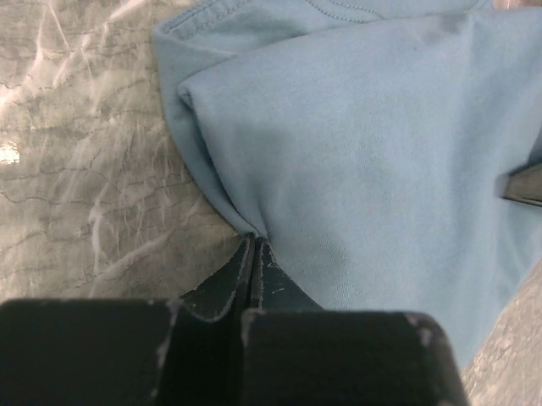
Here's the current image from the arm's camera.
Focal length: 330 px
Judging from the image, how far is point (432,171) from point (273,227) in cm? 10.4 cm
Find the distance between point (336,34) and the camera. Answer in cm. 15.1 cm
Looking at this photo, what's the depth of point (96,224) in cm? 11.9 cm
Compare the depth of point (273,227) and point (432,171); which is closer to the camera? point (273,227)
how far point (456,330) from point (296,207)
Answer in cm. 17.1 cm
